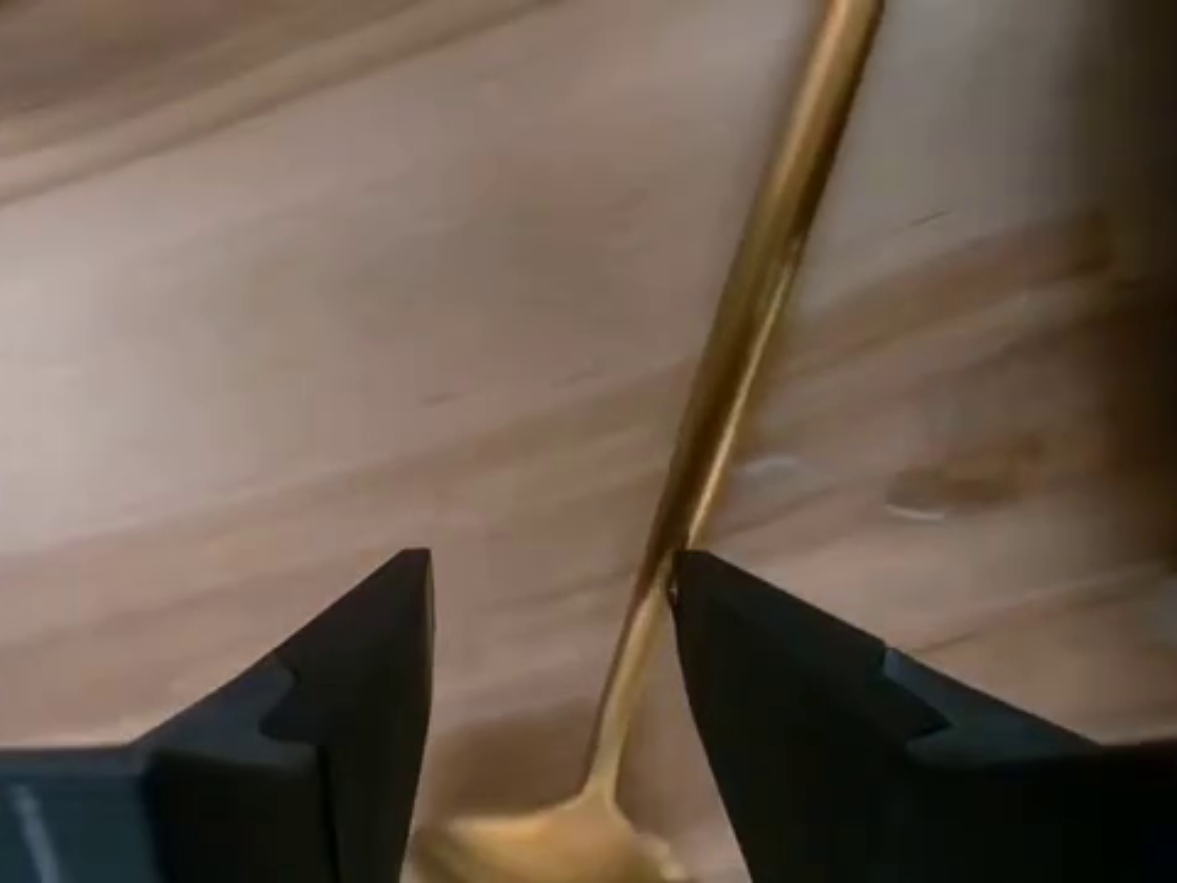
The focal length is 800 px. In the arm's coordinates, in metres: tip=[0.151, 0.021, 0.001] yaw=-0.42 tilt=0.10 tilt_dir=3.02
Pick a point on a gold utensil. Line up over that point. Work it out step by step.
Gold utensil: pixel (562, 844)
Spot straight below the gripper: (566, 520)
Offset right in the picture ≈ 0.001 m
Offset up in the picture ≈ -0.064 m
Picture right, in the arm's axes = (cos(yaw), sin(yaw)) = (cos(-0.42), sin(-0.42)) = (0.913, -0.408)
Picture up, in the arm's axes = (-sin(yaw), cos(yaw)) = (0.408, 0.913)
Move = offset right × picture right + offset up × picture up = 0.001 × (0.913, -0.408) + (-0.064) × (0.408, 0.913) = (-0.025, -0.059) m
Target = tip + move = (0.151, 0.021) + (-0.025, -0.059) = (0.126, -0.038) m
Distance to move = √((-0.025)² + (-0.059)²) = 0.064 m
Lined up to begin with (within 0.02 m)? 0.064 ≥ 0.02, so no
